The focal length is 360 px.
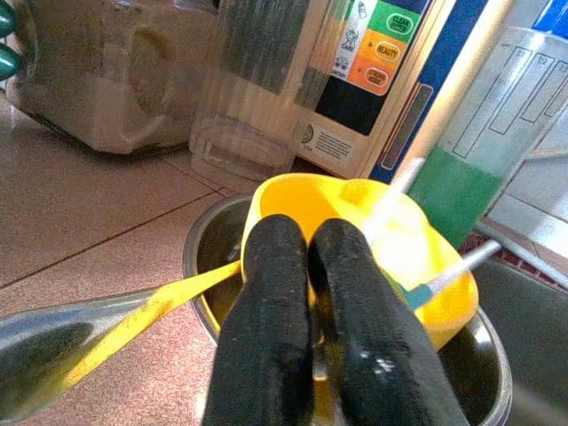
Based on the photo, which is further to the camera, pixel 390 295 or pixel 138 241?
pixel 138 241

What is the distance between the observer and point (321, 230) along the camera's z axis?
0.10 meters

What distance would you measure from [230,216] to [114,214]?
0.228 feet

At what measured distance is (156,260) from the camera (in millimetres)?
189

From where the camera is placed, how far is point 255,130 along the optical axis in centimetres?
27.4

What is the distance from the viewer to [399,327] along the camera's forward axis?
2.39 inches

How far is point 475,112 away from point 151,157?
0.24 metres

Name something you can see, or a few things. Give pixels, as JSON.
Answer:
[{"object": "yellow bowl", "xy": [354, 222]}]

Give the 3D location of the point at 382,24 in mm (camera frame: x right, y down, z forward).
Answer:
(71, -140, 262)

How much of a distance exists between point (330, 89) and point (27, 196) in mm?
225

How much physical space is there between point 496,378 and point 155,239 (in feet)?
0.61

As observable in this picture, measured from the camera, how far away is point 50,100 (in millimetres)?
233

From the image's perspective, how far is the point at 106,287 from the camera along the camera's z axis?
16.3 centimetres

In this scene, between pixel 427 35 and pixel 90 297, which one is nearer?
pixel 90 297

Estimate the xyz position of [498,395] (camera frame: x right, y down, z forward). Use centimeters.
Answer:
(9.0, 7.7, 15.0)

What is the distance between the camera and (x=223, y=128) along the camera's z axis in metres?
0.27

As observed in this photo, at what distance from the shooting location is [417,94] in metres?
0.27

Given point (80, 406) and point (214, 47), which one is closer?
point (80, 406)
